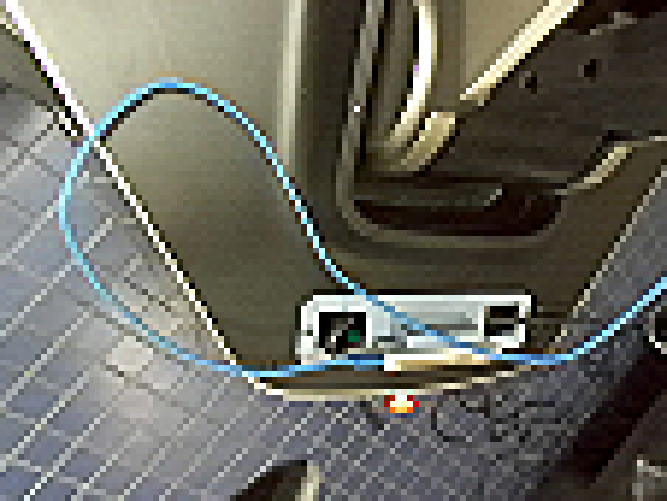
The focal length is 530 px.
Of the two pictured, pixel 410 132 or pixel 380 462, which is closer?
pixel 410 132

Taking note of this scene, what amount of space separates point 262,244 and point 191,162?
0.070 m

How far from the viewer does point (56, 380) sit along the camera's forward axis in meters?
0.689

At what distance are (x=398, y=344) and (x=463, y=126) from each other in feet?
0.580

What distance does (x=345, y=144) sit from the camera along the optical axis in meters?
0.342

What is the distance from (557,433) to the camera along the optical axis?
114.2 centimetres

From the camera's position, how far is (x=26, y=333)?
2.161 ft

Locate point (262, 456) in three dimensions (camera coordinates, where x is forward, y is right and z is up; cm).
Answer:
(84.5, -11.2, -33.1)

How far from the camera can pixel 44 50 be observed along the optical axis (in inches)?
11.80

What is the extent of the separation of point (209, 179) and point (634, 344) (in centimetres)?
114.5

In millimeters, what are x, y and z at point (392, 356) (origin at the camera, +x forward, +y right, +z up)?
(388, 44, -79)

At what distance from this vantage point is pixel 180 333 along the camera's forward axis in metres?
0.731

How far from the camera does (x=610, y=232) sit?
0.498 m

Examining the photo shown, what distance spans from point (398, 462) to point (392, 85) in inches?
32.53

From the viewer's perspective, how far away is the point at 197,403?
77.4cm

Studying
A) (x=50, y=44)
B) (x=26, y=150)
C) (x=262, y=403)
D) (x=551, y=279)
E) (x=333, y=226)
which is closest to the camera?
(x=50, y=44)

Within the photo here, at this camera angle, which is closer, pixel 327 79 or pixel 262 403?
pixel 327 79

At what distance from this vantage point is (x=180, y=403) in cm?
76.3

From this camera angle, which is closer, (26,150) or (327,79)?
(327,79)

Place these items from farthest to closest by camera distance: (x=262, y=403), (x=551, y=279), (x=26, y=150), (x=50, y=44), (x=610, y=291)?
(x=610, y=291) → (x=262, y=403) → (x=26, y=150) → (x=551, y=279) → (x=50, y=44)

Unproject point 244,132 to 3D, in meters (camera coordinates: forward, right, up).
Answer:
(0.349, -0.056, 0.076)

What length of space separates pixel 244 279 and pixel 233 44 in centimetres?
15.0

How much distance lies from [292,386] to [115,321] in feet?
1.258
